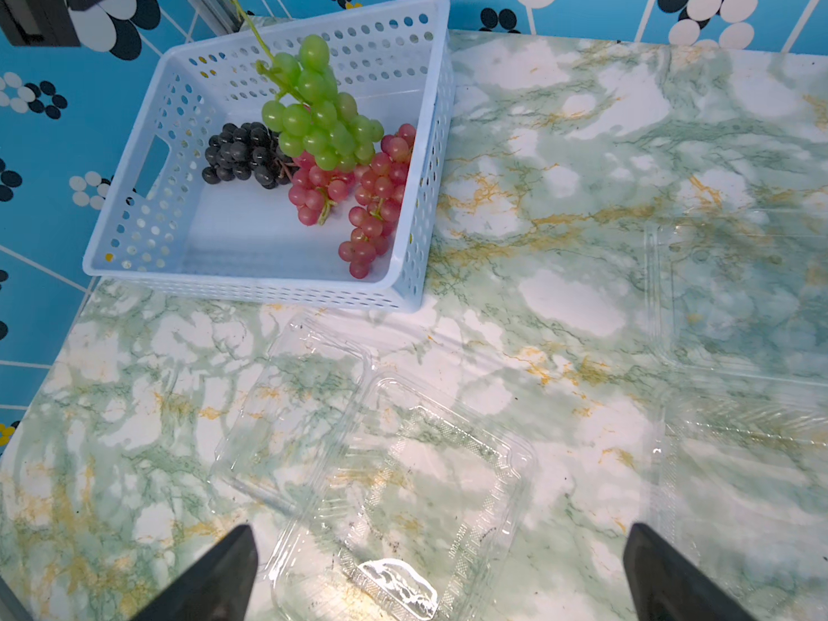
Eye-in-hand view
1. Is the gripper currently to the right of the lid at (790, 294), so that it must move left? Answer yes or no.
No
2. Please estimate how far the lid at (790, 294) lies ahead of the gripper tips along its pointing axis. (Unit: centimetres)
Around 18.7cm
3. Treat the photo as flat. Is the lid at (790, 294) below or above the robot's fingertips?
Above
